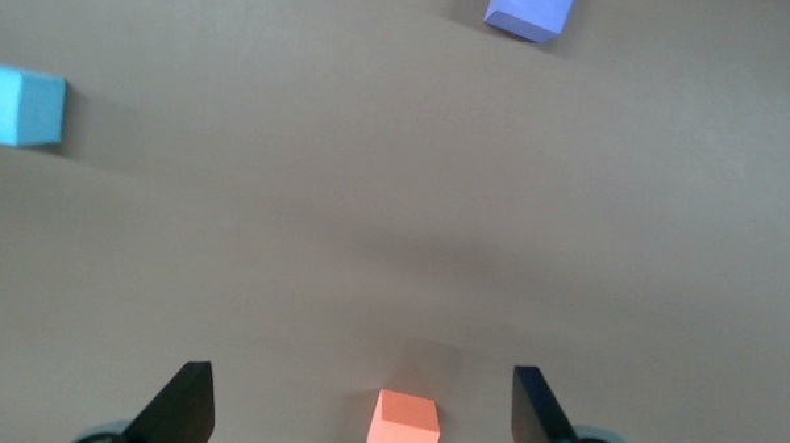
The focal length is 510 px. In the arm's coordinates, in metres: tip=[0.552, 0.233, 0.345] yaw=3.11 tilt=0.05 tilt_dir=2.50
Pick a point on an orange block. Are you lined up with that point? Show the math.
Orange block: pixel (404, 431)
Going straight down, the gripper lands at: (373, 200)
Gap right in the picture ≈ 0.026 m
Gap up in the picture ≈ -0.222 m
Picture right, in the arm's axes = (cos(yaw), sin(yaw)) = (cos(3.11), sin(3.11)) = (-1.000, 0.032)
Picture up, in the arm's axes = (-sin(yaw), cos(yaw)) = (-0.032, -1.000)
Move = gap right × picture right + gap up × picture up = 0.026 × (-1.000, 0.032) + (-0.222) × (-0.032, -1.000) = (-0.019, 0.223) m
Goal = tip + move = (0.552, 0.233) + (-0.019, 0.223) = (0.533, 0.456) m
Distance to move = √((-0.019)² + 0.223²) = 0.224 m
Lined up (within 0.02 m)? 0.224 ≥ 0.02, so no
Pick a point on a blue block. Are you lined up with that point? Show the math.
Blue block: pixel (19, 101)
Going straight down, the gripper lands at: (373, 200)
Gap right in the picture ≈ -0.293 m
Gap up in the picture ≈ 0.100 m
Picture right, in the arm's axes = (cos(yaw), sin(yaw)) = (cos(3.11), sin(3.11)) = (-1.000, 0.032)
Picture up, in the arm's axes = (-sin(yaw), cos(yaw)) = (-0.032, -1.000)
Move = gap right × picture right + gap up × picture up = -0.293 × (-1.000, 0.032) + 0.100 × (-0.032, -1.000) = (0.290, -0.109) m
Goal = tip + move = (0.552, 0.233) + (0.290, -0.109) = (0.842, 0.124) m
Distance to move = √(0.290² + (-0.109)²) = 0.310 m
Lined up (within 0.02 m)? 0.310 ≥ 0.02, so no
